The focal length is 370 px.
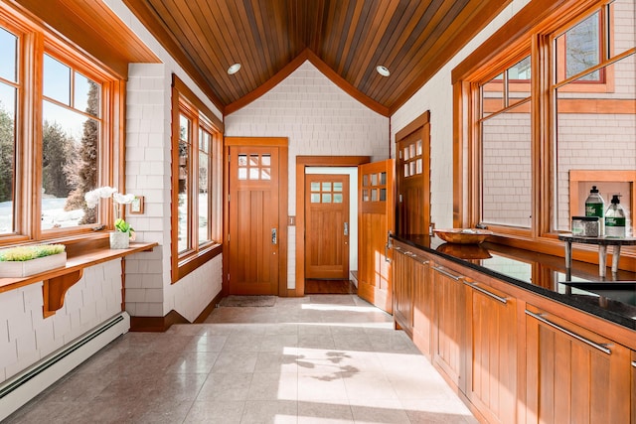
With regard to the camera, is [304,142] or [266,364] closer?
[266,364]

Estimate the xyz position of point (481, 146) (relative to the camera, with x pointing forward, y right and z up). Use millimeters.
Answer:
(3318, 1484, 595)

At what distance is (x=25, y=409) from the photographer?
84.6 inches

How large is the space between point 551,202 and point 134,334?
11.7ft

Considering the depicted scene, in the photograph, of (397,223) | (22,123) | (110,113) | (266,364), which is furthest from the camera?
(397,223)

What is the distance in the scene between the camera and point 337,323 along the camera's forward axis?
4.29m

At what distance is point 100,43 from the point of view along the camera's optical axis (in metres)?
2.96

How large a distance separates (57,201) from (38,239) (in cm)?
38

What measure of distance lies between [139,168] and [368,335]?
2695 millimetres

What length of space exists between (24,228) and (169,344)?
1461mm

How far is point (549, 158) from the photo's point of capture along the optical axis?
235cm

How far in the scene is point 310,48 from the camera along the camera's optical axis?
559cm

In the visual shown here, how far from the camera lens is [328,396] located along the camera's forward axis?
237 cm

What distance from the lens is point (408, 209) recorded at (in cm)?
498

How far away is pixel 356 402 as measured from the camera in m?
2.30

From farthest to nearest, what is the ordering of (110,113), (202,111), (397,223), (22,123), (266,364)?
(397,223), (202,111), (110,113), (266,364), (22,123)

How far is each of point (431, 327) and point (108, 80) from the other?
137 inches

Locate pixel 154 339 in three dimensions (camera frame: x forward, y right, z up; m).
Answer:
(3.28, -1.47, -1.14)

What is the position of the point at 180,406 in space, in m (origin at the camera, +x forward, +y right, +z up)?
(2.23, -0.84, -1.19)

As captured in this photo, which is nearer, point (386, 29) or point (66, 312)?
point (66, 312)

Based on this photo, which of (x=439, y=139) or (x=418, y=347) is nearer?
(x=418, y=347)

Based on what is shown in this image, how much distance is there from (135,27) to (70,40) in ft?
1.60

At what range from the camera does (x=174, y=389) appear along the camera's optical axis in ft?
7.95
